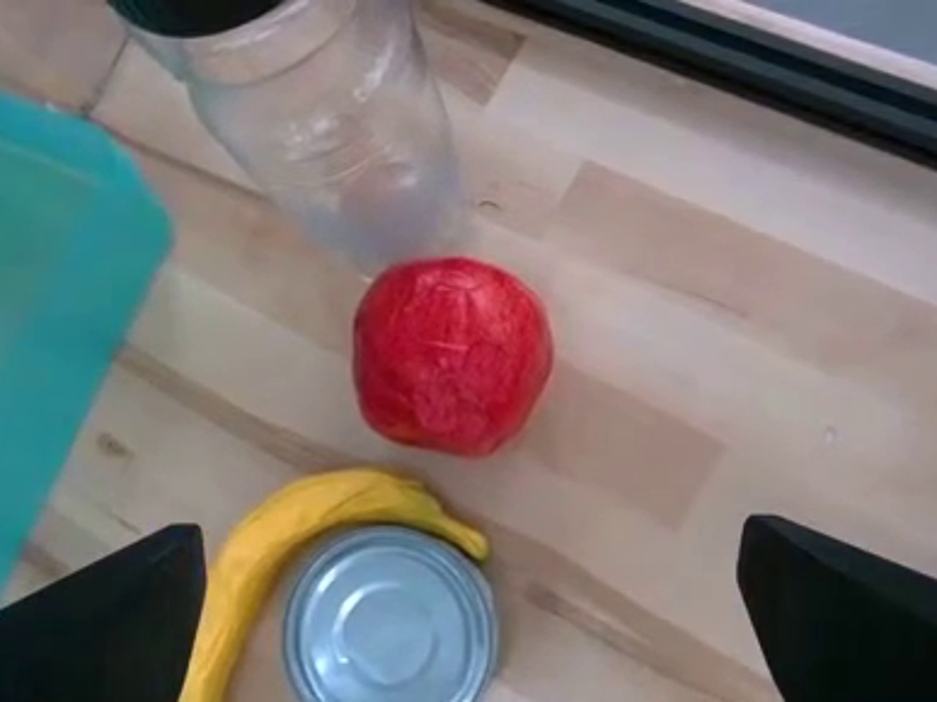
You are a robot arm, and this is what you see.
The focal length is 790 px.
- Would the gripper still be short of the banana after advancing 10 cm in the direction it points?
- Yes
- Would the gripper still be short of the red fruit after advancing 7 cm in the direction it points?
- Yes
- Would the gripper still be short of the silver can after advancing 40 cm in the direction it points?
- No
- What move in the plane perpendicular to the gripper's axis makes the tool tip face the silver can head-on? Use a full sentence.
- To center the silver can on the tool axis, the gripper moves 2.2 cm left and 12.3 cm down.
